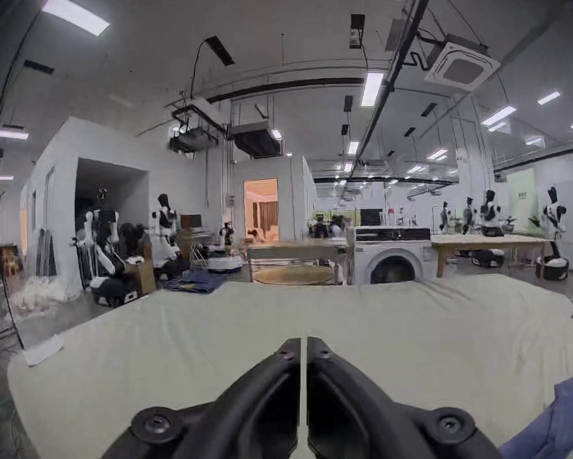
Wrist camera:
the surface at (193, 368) vs the surface at (147, 169), which is further away
Answer in JSON. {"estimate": "surface at (147, 169)"}
Give an estimate of the distance between the surface at (147, 169) and the surface at (193, 368). I need it in metres. Answer in JSON. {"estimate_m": 5.20}
Range to the surface at (436, 290), in metres? Answer in JSON. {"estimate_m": 0.73}
Estimate depth: the surface at (297, 192). I need it in metres. Answer in JSON. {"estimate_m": 6.42}
Which one is deeper in the image, the surface at (176, 369) or the surface at (294, 176)? Answer in JSON. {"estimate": "surface at (294, 176)"}
Tell me the distance from the viewpoint to the surface at (234, 208). I need it in metres. Answer in JSON. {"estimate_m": 6.69}
How much is the distance from the surface at (436, 290) to the surface at (176, 369), in metres? Answer in JSON. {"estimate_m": 0.98}
